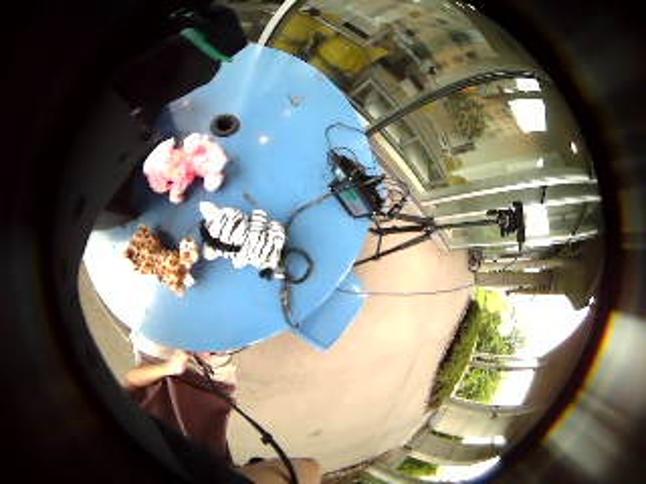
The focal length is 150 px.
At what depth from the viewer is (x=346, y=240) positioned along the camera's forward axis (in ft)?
1.610

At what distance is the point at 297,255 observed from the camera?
1.277 ft

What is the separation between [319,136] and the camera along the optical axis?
46.1 cm

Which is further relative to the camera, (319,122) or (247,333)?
(319,122)

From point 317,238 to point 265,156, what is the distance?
0.265 metres

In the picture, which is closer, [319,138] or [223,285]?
[223,285]

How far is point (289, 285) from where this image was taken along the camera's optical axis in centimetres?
35.8

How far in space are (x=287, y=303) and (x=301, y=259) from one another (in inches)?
4.67

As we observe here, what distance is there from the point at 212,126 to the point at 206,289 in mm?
374

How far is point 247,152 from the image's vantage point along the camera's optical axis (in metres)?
0.314

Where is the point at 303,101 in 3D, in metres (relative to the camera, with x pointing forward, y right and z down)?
(0.422, -0.085, -0.462)

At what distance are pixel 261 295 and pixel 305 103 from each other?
2.021 ft

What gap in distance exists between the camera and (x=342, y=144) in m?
0.524

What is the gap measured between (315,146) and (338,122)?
197mm

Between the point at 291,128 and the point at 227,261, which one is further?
the point at 291,128

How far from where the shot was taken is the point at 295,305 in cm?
37.0

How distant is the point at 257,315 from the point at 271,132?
474 mm

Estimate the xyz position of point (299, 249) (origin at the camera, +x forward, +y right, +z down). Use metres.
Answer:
(0.373, -0.070, 0.039)

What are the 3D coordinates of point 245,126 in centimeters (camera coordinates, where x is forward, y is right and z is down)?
(30.7, -21.3, -27.6)

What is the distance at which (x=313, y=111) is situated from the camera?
44.8 cm

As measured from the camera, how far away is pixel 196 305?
229 mm
